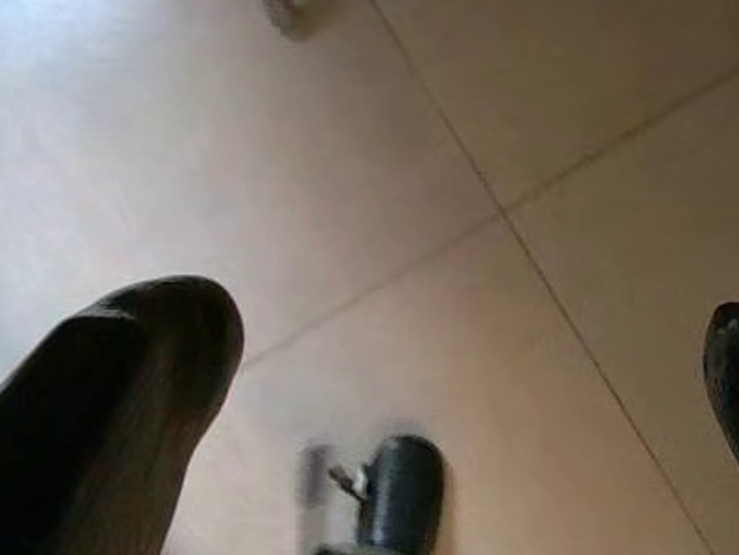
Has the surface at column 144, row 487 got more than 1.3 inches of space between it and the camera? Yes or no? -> yes
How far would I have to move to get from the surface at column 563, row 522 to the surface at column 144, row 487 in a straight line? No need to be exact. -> roughly 24 inches
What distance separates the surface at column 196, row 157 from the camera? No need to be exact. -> 27 inches, roughly.
